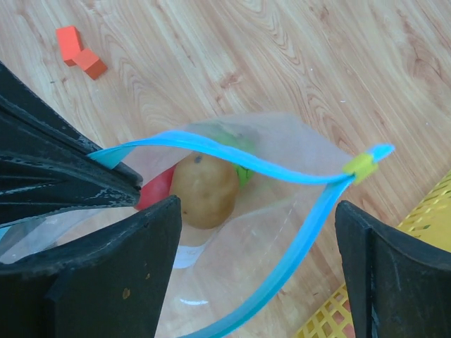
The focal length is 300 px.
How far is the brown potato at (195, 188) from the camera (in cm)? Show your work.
True size ≈ 6.2 cm
Opposite edges: (172, 182), (235, 200)
Size in the image = √((235 - 172)² + (200 - 182)²) = 66 px
Depth = focal length · true size / size in the image = 300 · 6.2 / 66 = 28.2 cm
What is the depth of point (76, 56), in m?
0.388
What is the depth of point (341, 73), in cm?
43.6
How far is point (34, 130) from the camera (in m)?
0.108
